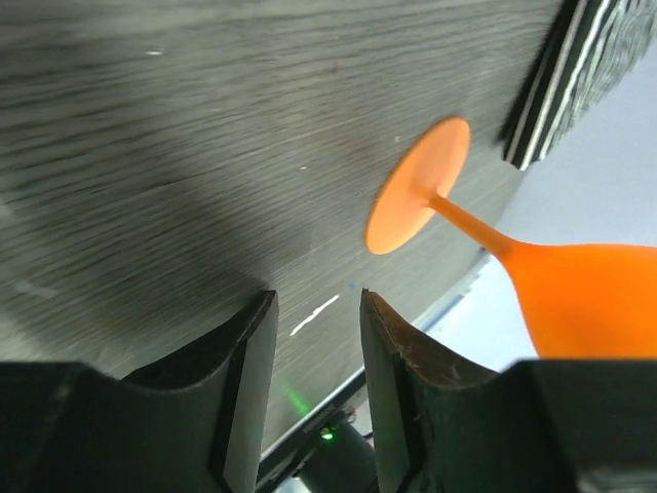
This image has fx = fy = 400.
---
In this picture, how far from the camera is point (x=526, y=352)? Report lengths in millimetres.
535mm
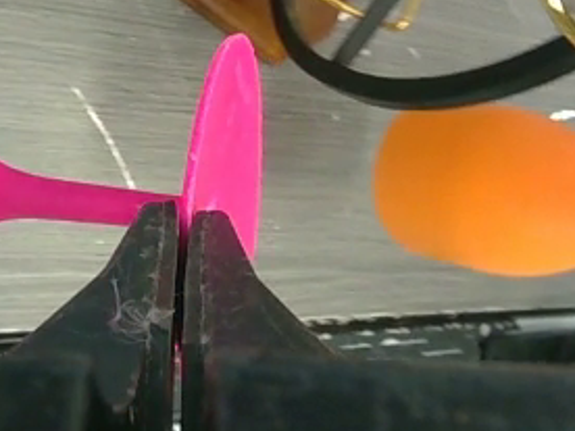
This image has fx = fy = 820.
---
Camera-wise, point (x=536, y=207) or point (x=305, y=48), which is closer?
point (x=536, y=207)
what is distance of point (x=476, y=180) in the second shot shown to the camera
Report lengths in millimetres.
356mm
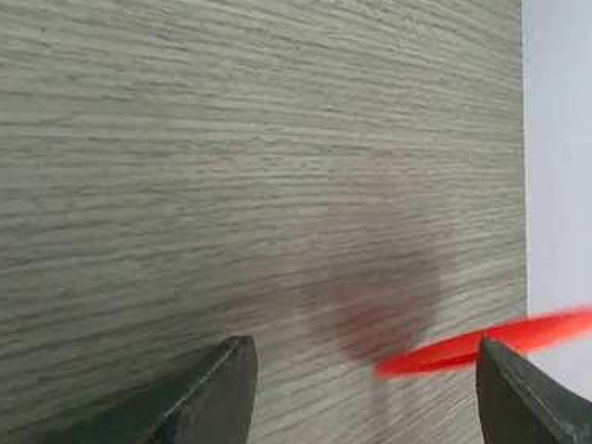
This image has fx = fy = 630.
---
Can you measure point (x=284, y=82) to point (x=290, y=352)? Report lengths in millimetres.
70mm
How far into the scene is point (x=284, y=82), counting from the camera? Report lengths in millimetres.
166mm
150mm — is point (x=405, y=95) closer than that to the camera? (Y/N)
N
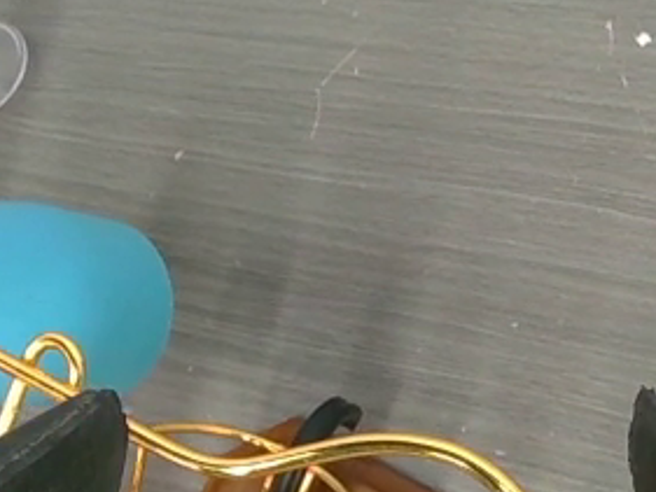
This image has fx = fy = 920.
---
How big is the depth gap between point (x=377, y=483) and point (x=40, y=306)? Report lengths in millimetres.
118mm
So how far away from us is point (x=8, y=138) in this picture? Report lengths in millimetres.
574mm
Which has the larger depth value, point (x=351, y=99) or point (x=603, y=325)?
point (x=351, y=99)
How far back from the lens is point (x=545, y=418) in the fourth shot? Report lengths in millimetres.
437mm
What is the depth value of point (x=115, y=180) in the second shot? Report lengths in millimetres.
426mm
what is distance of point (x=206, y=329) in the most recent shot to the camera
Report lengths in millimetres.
502mm
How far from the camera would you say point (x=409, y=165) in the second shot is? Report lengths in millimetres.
375mm
